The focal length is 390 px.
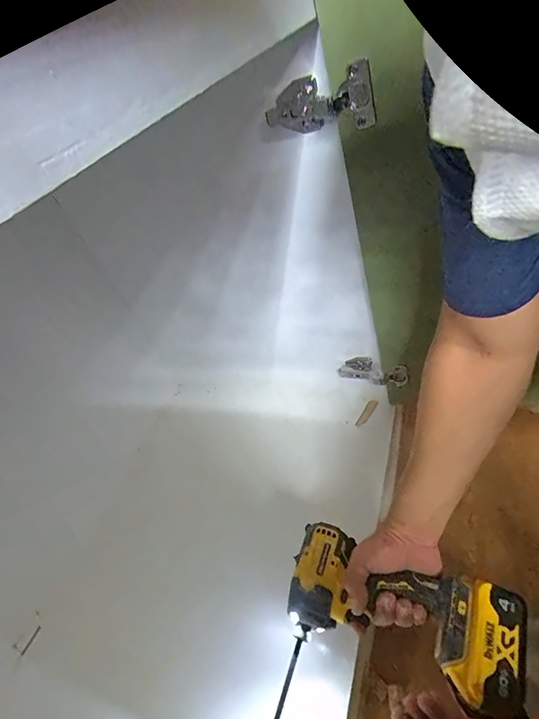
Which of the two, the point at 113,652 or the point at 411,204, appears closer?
the point at 411,204

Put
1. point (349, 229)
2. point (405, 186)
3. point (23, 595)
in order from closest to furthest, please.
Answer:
point (405, 186) → point (349, 229) → point (23, 595)

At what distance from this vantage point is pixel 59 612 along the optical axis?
2.112 ft

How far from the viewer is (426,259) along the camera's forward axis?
0.527 m

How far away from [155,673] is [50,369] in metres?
0.543

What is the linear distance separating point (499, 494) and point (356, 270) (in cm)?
44.0

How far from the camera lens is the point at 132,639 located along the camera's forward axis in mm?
658

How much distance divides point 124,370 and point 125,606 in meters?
0.436

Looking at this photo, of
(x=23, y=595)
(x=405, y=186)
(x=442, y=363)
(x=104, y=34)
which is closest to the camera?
(x=104, y=34)

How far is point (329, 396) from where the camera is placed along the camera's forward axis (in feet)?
2.686

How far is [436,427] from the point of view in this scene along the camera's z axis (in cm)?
42.7

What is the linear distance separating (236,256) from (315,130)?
217 mm

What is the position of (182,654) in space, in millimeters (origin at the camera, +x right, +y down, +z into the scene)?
(-151, 509, 668)

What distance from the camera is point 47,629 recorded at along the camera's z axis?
64.0 cm

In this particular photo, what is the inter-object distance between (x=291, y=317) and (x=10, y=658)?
2.372ft

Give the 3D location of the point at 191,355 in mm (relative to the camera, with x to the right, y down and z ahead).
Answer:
(-179, -9, 901)

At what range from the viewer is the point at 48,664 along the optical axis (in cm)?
63.0

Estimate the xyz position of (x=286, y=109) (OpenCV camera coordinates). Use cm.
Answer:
(2.0, -29.3, 46.4)

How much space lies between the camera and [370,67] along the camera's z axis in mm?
408

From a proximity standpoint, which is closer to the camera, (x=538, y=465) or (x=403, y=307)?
(x=403, y=307)

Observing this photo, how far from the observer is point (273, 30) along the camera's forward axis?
0.999ft

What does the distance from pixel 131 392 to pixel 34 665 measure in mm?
495
